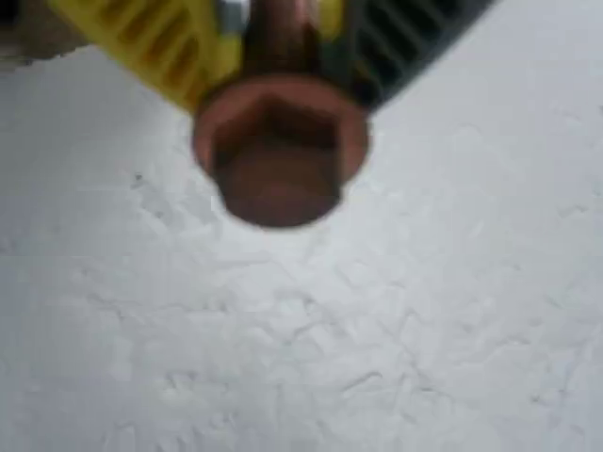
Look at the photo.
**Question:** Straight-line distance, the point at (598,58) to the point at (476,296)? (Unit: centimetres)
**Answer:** 13.2 centimeters.

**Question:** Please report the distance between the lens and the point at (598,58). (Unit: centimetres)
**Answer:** 20.5 centimeters.

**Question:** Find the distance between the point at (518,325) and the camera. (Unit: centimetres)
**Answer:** 23.9 centimeters.

